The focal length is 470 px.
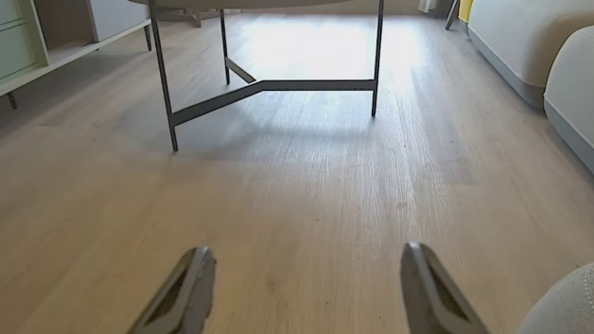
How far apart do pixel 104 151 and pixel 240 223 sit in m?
0.627

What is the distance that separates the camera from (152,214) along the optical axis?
1130 millimetres

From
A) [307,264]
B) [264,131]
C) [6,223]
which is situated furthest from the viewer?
[264,131]

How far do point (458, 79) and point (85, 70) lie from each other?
1724mm

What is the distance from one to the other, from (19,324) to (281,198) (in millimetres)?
609

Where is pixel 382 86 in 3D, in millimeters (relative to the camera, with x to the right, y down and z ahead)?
(350, -324, 1905)

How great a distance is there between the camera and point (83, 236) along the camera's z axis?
1.061 meters

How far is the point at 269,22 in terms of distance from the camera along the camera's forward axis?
3.110 metres

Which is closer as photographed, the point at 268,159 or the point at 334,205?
the point at 334,205

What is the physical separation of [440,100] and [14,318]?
4.844ft

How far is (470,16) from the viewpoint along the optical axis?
2402mm

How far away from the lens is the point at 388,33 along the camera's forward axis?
2.760 metres

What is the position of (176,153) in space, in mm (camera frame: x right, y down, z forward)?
(-363, -39, 1428)

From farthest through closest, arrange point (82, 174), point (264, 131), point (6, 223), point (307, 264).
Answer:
point (264, 131), point (82, 174), point (6, 223), point (307, 264)

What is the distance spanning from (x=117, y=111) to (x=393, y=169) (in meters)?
1.073

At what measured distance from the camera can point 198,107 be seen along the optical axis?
1.465 m

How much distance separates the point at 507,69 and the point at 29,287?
1689 millimetres

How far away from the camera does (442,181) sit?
122.6cm

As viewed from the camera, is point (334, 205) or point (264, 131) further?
point (264, 131)

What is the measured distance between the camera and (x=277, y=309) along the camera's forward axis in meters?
0.835

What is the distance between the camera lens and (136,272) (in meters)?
0.943

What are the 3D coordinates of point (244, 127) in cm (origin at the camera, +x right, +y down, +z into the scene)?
(-17.4, -13.2, 158.7)

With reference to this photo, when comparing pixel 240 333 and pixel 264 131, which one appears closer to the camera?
pixel 240 333
